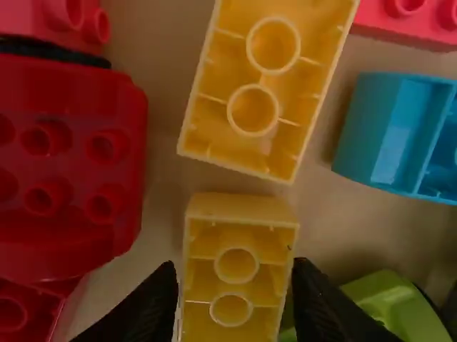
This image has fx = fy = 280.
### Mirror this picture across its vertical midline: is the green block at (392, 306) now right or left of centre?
left

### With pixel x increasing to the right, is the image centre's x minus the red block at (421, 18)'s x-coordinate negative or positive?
negative

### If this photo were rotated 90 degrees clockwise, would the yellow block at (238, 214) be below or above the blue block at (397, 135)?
above

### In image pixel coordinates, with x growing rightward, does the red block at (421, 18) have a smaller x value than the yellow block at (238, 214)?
no

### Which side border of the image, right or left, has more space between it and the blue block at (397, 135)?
left

